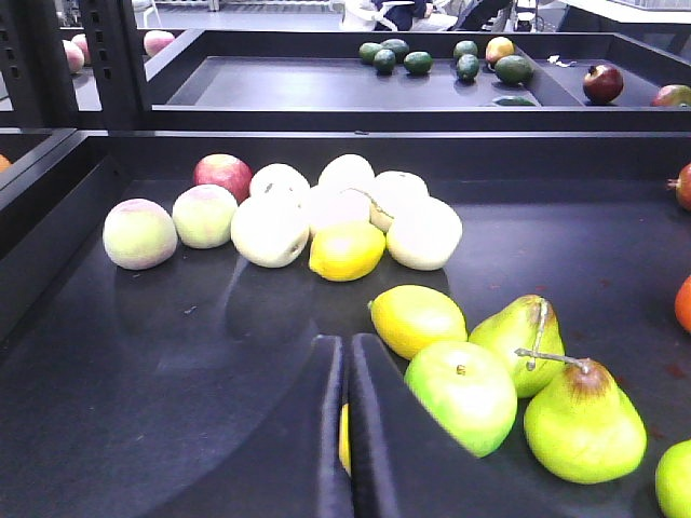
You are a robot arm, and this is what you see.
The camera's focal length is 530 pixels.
Find the lemon in the camera frame (x right, y down, z forward) and report its coordinates in cm.
=> (6.0, 6.1, 45.5)
Could you estimate how far the green apple is from the gripper's fingertips in each direction? Please give signed x, y, z in cm, where the axes are x right, y down, z forward.
=> (20.9, 11.6, 22.0)
